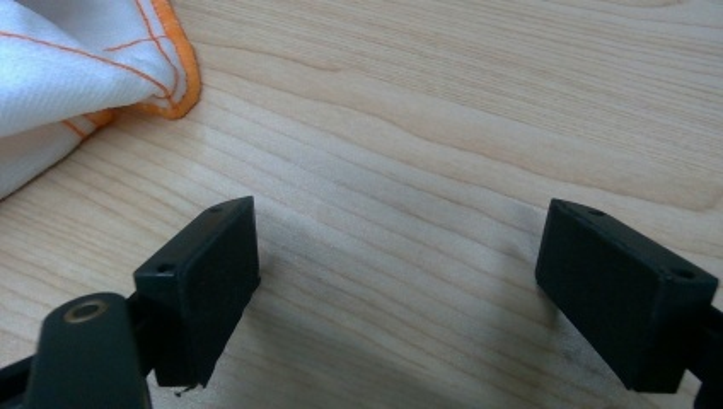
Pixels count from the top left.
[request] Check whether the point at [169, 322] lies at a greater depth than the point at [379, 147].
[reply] no
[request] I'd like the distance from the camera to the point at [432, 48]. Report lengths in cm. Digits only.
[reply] 14.4
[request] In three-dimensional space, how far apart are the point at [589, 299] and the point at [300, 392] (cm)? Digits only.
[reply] 6.6
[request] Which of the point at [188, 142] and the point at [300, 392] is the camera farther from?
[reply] point at [188, 142]
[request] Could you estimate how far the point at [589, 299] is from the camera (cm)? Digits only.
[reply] 7.3
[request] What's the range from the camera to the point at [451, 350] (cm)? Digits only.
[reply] 9.2
